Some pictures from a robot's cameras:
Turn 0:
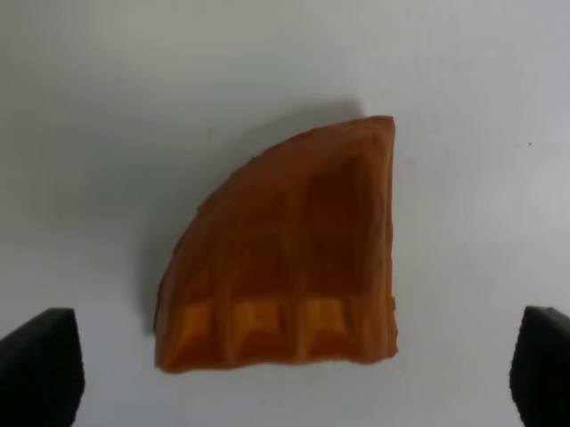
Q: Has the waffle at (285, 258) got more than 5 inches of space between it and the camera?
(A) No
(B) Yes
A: (B)
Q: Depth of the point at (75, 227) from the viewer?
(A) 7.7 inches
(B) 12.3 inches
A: (A)
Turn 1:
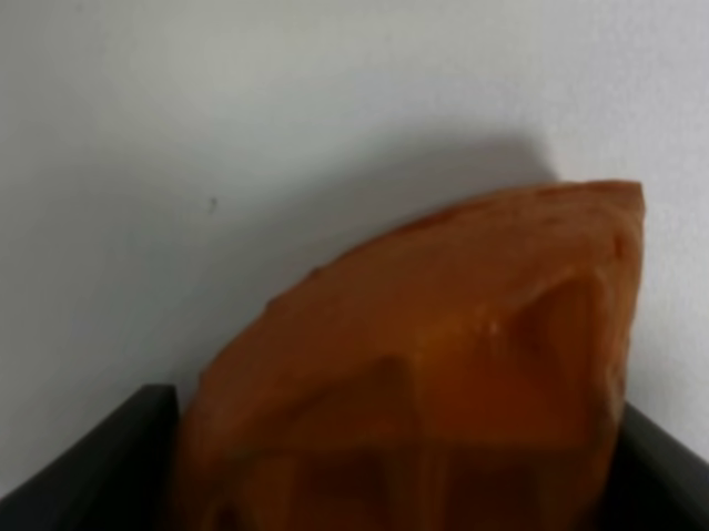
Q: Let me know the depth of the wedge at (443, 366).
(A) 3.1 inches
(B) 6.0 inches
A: (A)
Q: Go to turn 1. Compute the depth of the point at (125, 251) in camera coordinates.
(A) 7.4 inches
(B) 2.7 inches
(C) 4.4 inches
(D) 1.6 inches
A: (C)
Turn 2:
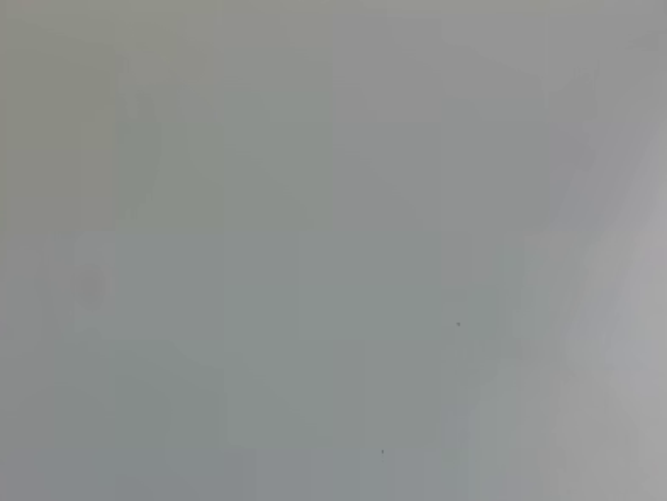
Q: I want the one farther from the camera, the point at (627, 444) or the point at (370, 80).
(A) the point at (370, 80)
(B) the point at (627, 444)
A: (A)
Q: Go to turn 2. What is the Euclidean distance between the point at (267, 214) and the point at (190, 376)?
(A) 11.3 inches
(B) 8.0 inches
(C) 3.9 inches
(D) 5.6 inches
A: (C)
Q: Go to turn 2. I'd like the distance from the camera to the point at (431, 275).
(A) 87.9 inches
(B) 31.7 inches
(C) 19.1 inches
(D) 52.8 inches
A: (C)
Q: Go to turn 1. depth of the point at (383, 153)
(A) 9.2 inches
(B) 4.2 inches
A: (B)
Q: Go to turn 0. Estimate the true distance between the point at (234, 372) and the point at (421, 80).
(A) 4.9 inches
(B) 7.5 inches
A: (A)
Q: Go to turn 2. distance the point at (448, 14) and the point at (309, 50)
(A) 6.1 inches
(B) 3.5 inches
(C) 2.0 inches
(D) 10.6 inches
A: (B)
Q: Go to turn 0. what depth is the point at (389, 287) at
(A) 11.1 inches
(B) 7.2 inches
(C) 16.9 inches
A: (B)
